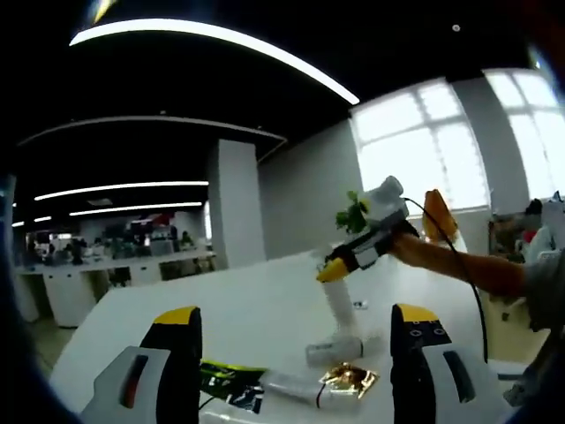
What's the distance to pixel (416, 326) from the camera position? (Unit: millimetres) Estimated at 71 millimetres.
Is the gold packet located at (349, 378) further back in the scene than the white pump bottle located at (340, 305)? no
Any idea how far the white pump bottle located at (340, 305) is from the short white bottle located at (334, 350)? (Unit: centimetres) Around 8.3 centimetres.
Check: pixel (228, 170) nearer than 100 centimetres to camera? no
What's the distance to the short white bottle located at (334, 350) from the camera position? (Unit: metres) Maybe 0.220 metres.
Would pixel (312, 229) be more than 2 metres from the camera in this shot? yes
